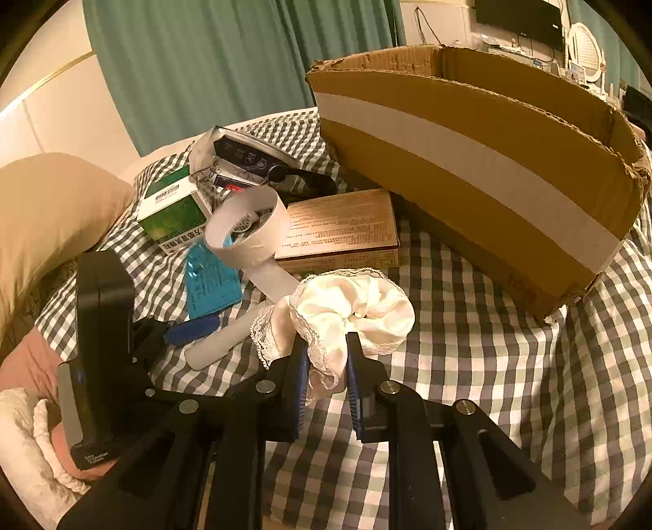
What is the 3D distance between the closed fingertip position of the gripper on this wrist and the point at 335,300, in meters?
0.03

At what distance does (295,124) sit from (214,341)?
0.43 m

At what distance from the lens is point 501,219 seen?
12.7 centimetres

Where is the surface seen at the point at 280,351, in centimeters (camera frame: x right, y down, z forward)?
(-2.3, 3.9, 12.2)

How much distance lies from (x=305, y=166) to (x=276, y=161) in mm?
81

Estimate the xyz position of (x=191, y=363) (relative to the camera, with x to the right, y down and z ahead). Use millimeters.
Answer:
(-118, 79, 187)

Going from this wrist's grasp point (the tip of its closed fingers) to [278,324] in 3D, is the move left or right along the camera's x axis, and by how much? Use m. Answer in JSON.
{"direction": "left", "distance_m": 0.025}

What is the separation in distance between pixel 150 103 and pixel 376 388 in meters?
1.23

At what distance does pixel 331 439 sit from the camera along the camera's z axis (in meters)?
0.14

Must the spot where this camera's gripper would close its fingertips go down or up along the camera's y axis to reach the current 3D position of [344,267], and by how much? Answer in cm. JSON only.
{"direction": "up", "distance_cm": 4.2}

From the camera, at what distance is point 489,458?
0.05 meters

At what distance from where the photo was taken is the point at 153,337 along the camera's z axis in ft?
0.52

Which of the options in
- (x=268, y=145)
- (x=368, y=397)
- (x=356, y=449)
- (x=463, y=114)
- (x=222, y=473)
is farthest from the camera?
(x=268, y=145)

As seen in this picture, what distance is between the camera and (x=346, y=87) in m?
0.16

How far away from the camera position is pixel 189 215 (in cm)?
26.4

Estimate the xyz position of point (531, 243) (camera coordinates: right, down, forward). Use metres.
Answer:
(0.125, -0.018, 0.115)

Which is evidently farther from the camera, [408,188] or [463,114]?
[408,188]

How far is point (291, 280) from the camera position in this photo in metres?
0.20

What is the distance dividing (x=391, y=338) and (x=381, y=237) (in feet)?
0.30

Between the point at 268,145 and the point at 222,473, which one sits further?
the point at 268,145

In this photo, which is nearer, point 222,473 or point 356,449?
point 222,473

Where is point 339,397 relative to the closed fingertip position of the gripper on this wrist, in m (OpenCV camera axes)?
(0.008, 0.048, 0.028)

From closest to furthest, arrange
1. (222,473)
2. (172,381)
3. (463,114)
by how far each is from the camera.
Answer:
(222,473)
(463,114)
(172,381)

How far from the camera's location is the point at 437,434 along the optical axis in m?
0.06

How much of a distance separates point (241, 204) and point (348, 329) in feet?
0.65

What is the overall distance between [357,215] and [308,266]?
0.06 meters

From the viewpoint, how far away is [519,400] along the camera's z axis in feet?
0.39
